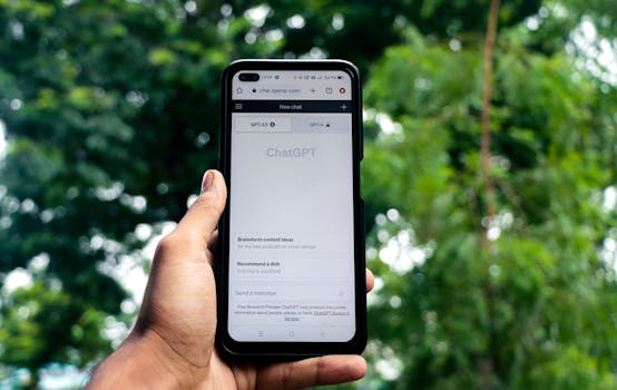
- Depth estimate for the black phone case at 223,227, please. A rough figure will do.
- 585 millimeters
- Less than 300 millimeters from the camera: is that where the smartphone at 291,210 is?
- nope
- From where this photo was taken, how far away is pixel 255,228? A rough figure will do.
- 586 millimeters
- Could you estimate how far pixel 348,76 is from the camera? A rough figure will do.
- 604 millimeters
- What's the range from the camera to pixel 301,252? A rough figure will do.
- 581 millimeters
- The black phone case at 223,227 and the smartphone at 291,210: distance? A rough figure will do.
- 39 millimeters
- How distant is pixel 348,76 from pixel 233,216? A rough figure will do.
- 104 millimeters
